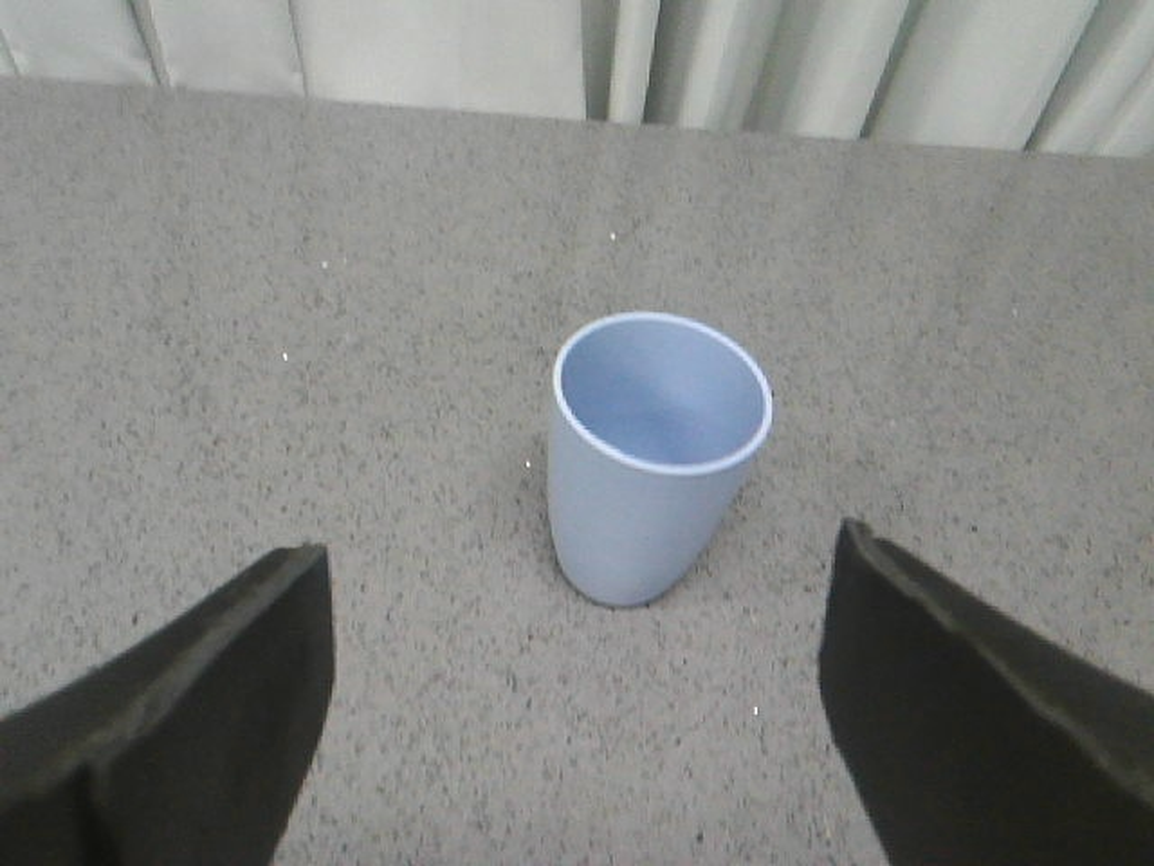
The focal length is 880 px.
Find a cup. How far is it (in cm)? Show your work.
Position in the image: (662, 405)
Edges: (659, 313), (659, 594)
Apparent size = 594 - 313 = 281 px
True size: about 11.3 cm
Depth = focal length * true size / apparent size = 880 * 11.3 / 281 = 35.4 cm
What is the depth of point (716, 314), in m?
0.509
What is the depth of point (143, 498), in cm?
37.5
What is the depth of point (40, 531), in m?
0.359
